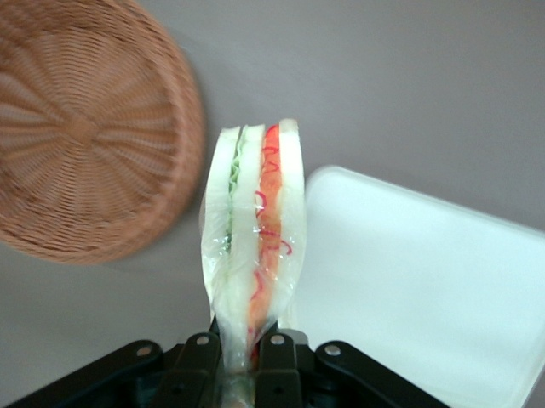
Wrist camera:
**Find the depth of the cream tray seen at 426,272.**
42.0cm or so.

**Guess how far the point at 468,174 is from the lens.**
About 39.8cm.

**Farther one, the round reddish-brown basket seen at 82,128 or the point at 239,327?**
The round reddish-brown basket seen at 82,128, I'd say.

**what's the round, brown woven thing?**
a wicker basket

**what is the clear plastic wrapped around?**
the clear plastic is wrapped around the sandwich.

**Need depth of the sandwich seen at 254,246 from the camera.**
It's 13.7cm away.

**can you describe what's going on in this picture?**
a black gripper is holding a sandwich in clear plastic wrap above a plain grey surface. a round woven basket sits to the left and a white tray with rounded corners is to the right.

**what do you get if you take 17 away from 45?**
taking 17 away from 45 leaves 28.

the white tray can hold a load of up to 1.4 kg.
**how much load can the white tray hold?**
the white tray can hold up to 1.4 kg.

